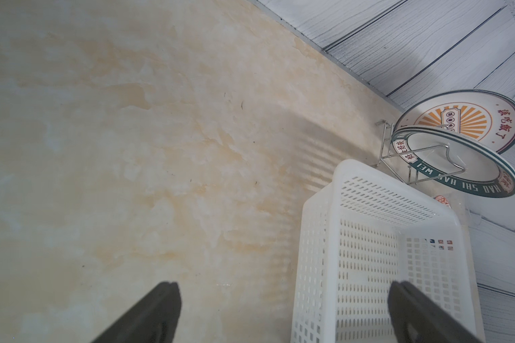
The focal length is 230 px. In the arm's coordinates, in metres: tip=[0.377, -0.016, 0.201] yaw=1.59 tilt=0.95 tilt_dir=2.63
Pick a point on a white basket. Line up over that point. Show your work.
White basket: pixel (374, 228)
Going straight down, the gripper lands at: (174, 255)
Error right in the image ≈ 0.351 m
Error up in the image ≈ 0.029 m
Image right, in the arm's axes = (cos(yaw), sin(yaw)) = (cos(1.59), sin(1.59)) = (-0.019, 1.000)
Image up, in the arm's axes = (-sin(yaw), cos(yaw)) = (-1.000, -0.019)
Move = error right * image right + error up * image up = 0.351 * (-0.019, 1.000) + 0.029 * (-1.000, -0.019) = (-0.036, 0.350) m
Target = tip + move = (0.377, -0.016) + (-0.036, 0.350) = (0.341, 0.334) m
Length of the move = sqrt((-0.036)^2 + 0.350^2) = 0.352 m
Lined up before moving (within 0.02 m)? 0.352 >= 0.02, so no
